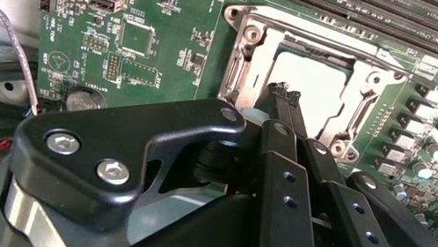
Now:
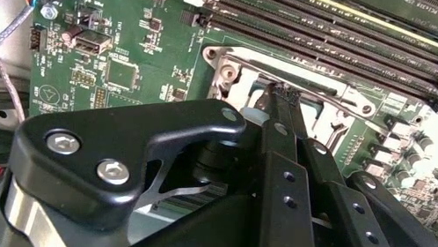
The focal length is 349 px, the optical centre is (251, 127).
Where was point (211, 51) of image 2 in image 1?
[233, 11]
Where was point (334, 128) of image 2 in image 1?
[363, 95]
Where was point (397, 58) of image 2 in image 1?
[433, 17]
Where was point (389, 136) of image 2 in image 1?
[421, 104]
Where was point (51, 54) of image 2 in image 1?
[61, 16]
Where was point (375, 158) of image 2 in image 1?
[407, 128]
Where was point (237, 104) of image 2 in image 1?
[261, 68]
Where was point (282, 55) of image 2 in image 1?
[310, 14]
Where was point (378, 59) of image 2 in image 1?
[413, 18]
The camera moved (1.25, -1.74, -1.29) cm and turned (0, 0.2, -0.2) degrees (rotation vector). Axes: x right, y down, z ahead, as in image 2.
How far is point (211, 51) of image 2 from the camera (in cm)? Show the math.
Match in image 1: (233, 11)
Lens distortion: small
Without the rotation = (233, 11) rotated by (0, -0.2, 0.2) degrees = (232, 11)
Parallax in y = 11 - 51 = -40 px
Pixels from centre = 11 - 127 = -116 px
Depth = (focal length × move down - pixels from centre × move ahead) / parallax = (349 × (-1.74) - (-116) × (-1.29)) / (-40) = (-607.26 - 149.64) / (-40) = -756.9 / (-40) = 18.9 cm
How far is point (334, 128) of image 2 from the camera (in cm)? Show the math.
Match in image 1: (363, 95)
Lens distortion: small
Without the rotation = (363, 95) rotated by (0, -0.2, 0.2) degrees = (362, 95)
Parallax in y = 95 - 128 = -33 px
Pixels from centre = 95 - 127 = -32 px
Depth = (focal length × move down - pixels from centre × move ahead) / parallax = (349 × (-1.74) - (-32) × (-1.29)) / (-33) = (-607.26 - 41.28) / (-33) = -648.54 / (-33) = 19.7 cm
